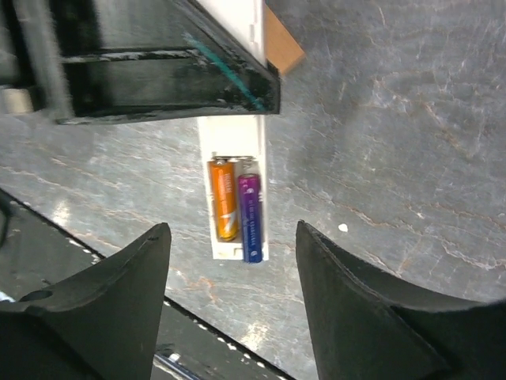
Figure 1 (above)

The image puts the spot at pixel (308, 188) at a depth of 11 in.
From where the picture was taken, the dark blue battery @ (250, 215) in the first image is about 7 in away.
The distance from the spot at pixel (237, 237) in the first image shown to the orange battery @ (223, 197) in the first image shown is 1 in.
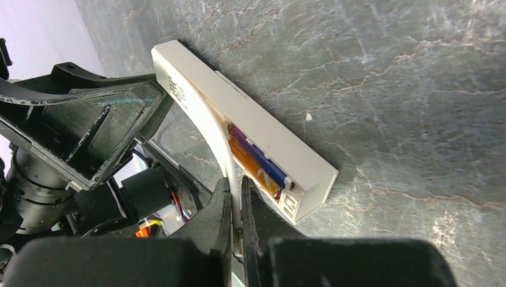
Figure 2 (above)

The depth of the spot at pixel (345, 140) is 5 in.
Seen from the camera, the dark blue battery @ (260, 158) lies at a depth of 6 in.
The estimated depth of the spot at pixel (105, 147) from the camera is 8 in.
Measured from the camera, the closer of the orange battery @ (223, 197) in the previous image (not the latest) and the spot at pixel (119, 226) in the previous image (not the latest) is the orange battery @ (223, 197) in the previous image (not the latest).
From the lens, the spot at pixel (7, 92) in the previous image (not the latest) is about 4 in away.
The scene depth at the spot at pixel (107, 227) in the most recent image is 13 in.
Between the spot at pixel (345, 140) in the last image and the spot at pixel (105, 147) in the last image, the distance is 6 in.
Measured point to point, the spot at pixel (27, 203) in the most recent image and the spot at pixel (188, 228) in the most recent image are 9 in apart.
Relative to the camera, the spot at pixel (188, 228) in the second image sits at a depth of 3 in.
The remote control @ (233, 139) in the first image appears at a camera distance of 6 in.
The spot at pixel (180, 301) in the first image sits 13 in from the camera.
